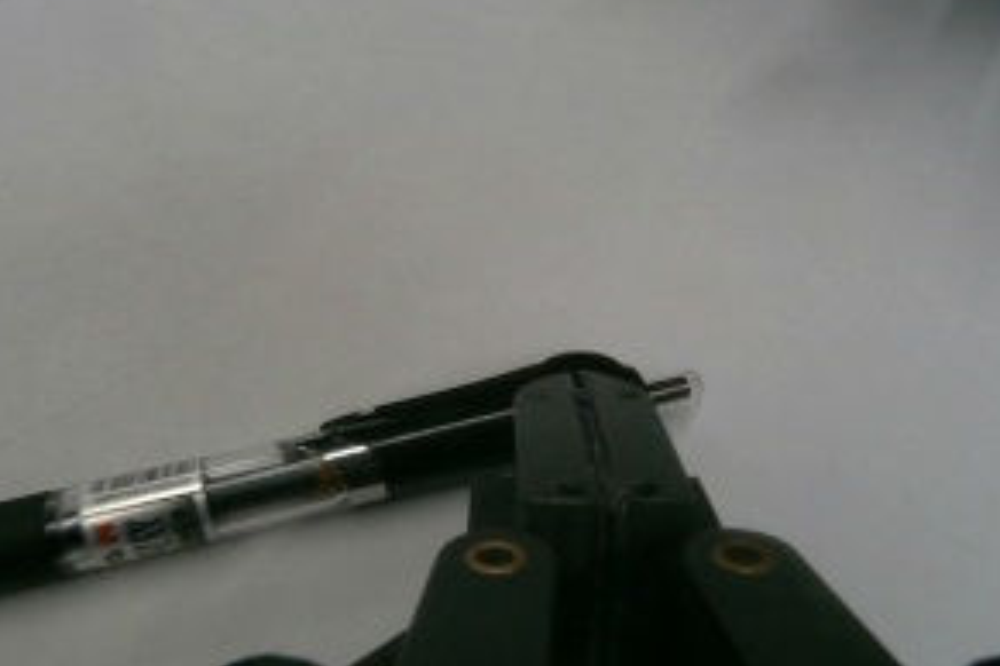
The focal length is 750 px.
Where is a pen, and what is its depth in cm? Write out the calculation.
Pixel: (420, 444)
Edges: (219, 455), (238, 532)
Size in pixels = √((238 − 219)² + (532 − 455)²) = 79 px
Actual size ≈ 1.1 cm
Depth = focal length × actual size / size in pixels = 750 × 1.1 / 79 = 10.4 cm
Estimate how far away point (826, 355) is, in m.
0.137
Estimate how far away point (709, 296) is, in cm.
14.0
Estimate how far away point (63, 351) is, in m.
0.118
